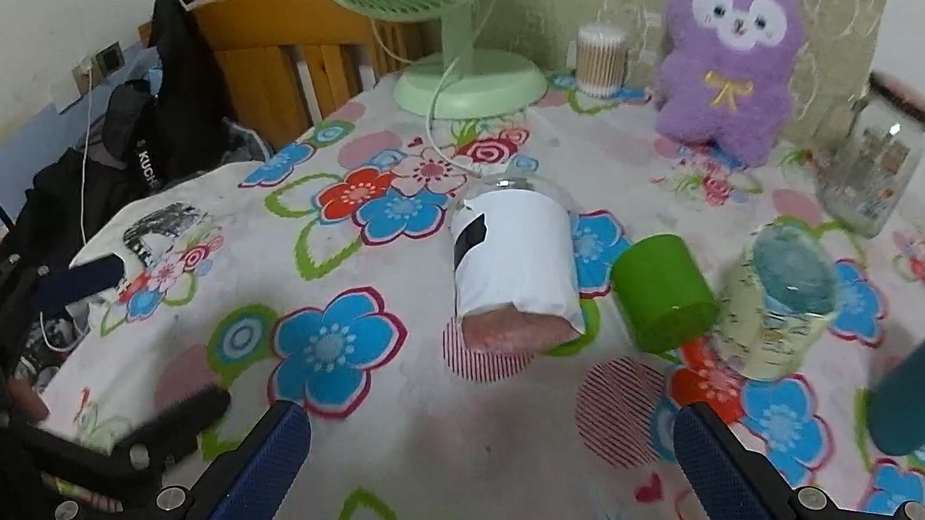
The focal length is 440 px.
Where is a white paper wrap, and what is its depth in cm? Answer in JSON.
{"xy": [521, 265], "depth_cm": 19.4}
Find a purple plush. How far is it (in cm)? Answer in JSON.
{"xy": [736, 29], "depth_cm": 29.2}
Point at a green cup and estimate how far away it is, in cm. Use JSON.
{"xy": [665, 300], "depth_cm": 20.4}
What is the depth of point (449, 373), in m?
0.23
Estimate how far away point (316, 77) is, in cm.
64.7
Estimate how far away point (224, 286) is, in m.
0.28
